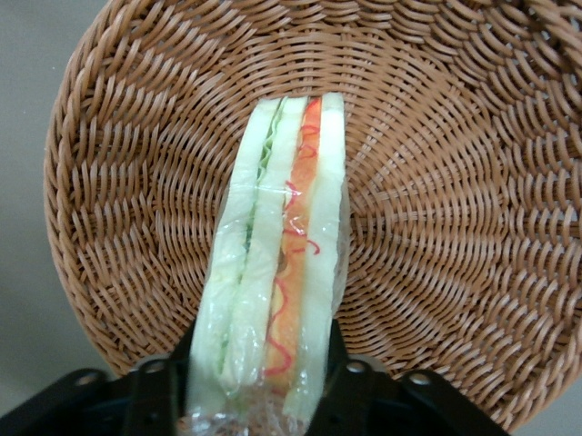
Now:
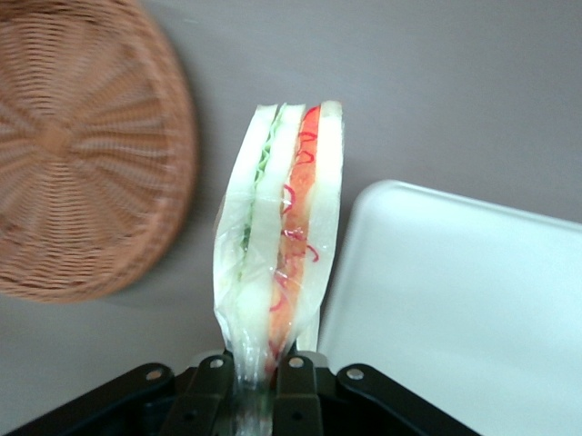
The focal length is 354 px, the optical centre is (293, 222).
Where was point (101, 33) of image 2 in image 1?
[480, 107]
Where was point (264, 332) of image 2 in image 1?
moved
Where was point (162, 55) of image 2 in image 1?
out of view
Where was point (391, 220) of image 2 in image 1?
out of view
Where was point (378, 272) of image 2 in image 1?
out of view
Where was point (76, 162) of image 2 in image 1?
hidden
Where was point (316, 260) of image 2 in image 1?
moved
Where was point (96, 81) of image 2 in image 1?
[428, 167]
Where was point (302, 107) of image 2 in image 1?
moved
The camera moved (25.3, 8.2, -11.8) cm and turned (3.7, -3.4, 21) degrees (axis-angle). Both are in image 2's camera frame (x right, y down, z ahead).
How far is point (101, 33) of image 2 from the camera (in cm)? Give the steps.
In image 1: (480, 107)
Lens distortion: small
Without the rotation = (480, 107) rotated by (-3.7, 3.4, -21) degrees = (452, 65)
Disparity in x = 452 - 101 = 351 px
Pixels from centre = 452 - 293 = 159 px
Depth = (focal length * move right - pixels from centre * move ahead) / disparity = (354 * 25.3 - 159 * (-11.8)) / 351 = (8956.2 - (-1876.2)) / 351 = 10832.4 / 351 = 30.9 cm
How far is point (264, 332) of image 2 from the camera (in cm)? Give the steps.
In image 1: it moved, so can't triangulate
Depth: about 12.6 cm
